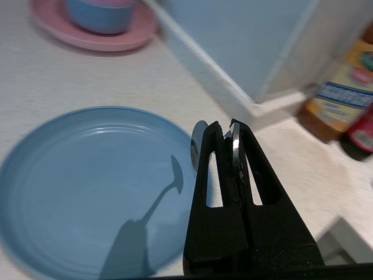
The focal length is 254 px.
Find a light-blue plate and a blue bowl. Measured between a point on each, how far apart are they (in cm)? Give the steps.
Light-blue plate: pixel (79, 187), depth: about 26.0 cm
Blue bowl: pixel (99, 16), depth: about 40.8 cm
Difference across the image: about 25.6 cm
Depth difference = 40.8 - 26.0 = 14.8 cm
Total distance = sqrt(difference across the image^2 + depth difference^2) = sqrt(25.6^2 + 14.8^2) = 29.6 cm
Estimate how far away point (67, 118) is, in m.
0.292
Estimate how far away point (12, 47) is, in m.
0.367
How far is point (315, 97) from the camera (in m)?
0.421
